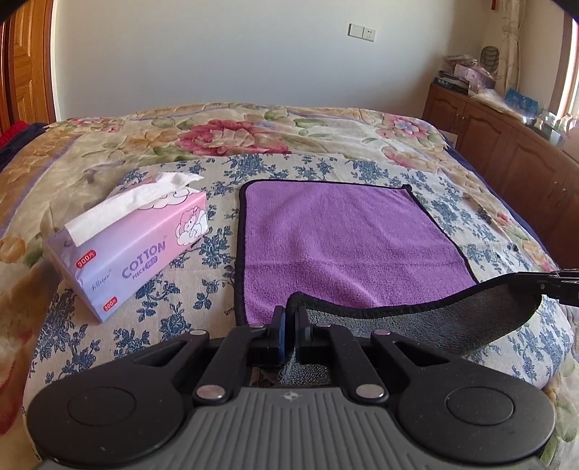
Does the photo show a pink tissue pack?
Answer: Yes.
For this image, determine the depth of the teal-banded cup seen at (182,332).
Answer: Can't see any teal-banded cup.
